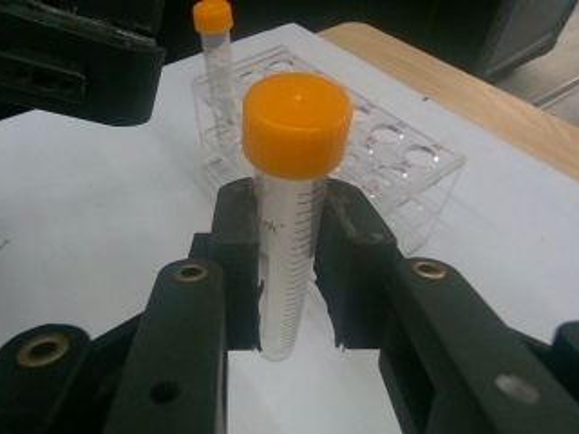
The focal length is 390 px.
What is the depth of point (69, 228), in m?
0.27
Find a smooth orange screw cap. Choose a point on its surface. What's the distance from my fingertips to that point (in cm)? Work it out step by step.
Where the fingertips would meet: at (289, 239), depth: about 11.2 cm
Smooth orange screw cap: at (297, 105), depth: about 6.6 cm
Ahead = object depth - fingertip depth = 6.6 - 11.2 = -4.6 cm
Right of the fingertips: about -0.2 cm
Down from the fingertips: about -2.5 cm
Total distance = sqrt(ahead^2 + right^2 + down^2) = sqrt((-4.6)^2 + (-0.2)^2 + (-2.5)^2) = 5.2 cm
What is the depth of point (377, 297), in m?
0.08
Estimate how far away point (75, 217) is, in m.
0.28
